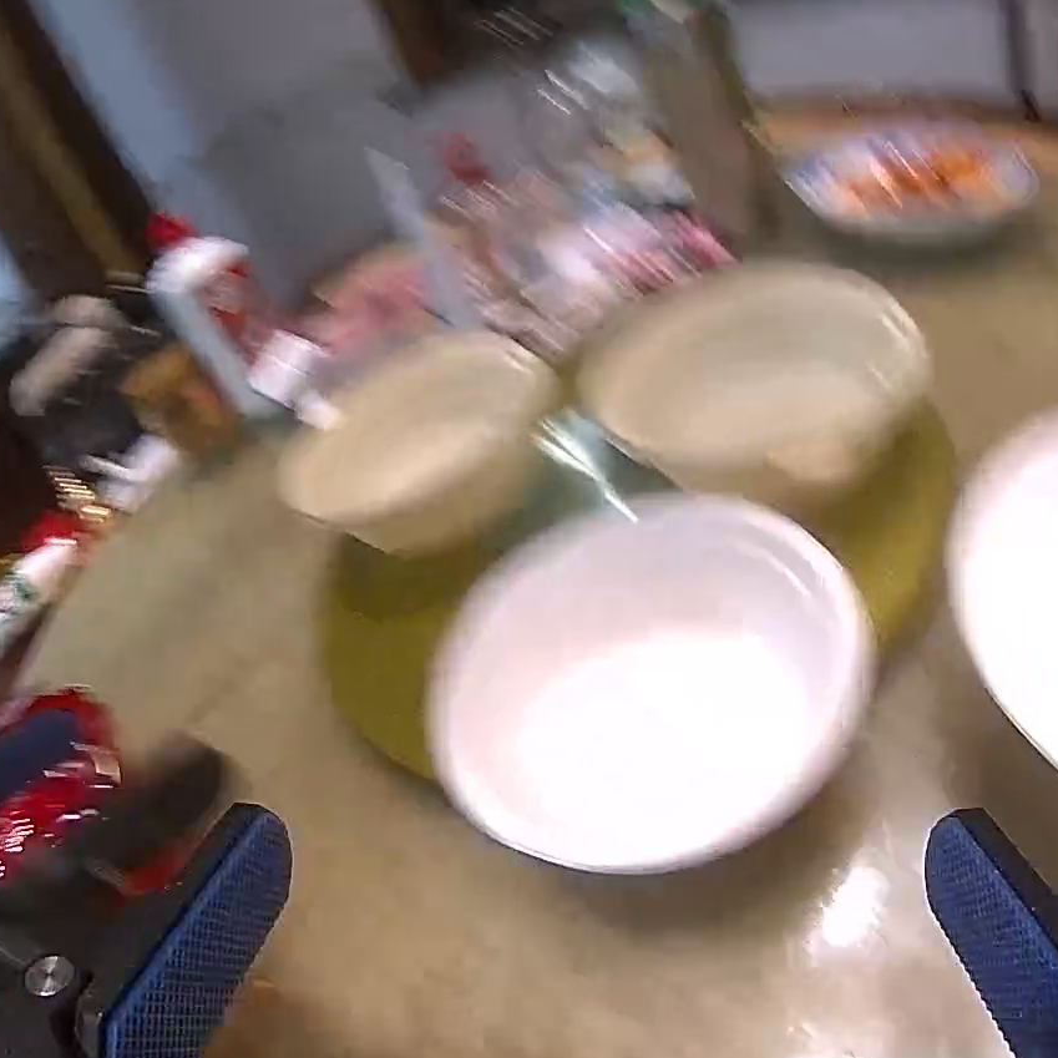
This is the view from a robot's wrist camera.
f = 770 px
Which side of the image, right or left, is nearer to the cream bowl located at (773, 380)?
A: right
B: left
A
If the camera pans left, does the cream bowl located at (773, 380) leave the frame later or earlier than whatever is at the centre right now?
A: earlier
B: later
A
